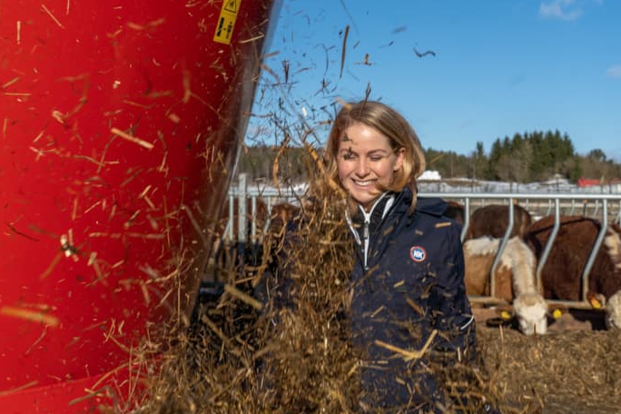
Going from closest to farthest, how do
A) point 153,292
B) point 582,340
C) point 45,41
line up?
1. point 45,41
2. point 153,292
3. point 582,340

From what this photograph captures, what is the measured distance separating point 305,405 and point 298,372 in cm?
9

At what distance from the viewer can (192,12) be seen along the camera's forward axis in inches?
64.9

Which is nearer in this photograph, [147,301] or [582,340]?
[147,301]

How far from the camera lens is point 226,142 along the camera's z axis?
1.89m

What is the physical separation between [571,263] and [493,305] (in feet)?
3.61

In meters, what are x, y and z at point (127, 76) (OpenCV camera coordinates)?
(-0.42, -0.30, 1.56)

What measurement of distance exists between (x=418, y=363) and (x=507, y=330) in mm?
4824

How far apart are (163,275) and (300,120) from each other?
561 mm

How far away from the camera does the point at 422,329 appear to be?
80.1 inches

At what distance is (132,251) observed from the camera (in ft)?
5.44

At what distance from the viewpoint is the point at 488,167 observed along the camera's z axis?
5058 centimetres

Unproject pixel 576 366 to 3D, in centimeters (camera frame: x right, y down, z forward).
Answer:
(197, 118, 505)

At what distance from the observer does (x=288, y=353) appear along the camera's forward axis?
173cm

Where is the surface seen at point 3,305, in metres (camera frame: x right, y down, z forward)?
(-0.69, 0.22, 1.53)

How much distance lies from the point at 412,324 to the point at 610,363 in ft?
12.4

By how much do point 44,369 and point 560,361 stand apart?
440 centimetres

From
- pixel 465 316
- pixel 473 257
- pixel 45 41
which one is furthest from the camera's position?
pixel 473 257

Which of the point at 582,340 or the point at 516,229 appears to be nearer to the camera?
the point at 582,340

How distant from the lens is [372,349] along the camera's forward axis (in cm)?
194

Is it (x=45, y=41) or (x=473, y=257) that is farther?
(x=473, y=257)

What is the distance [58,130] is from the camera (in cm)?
150

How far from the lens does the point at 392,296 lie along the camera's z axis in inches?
80.3
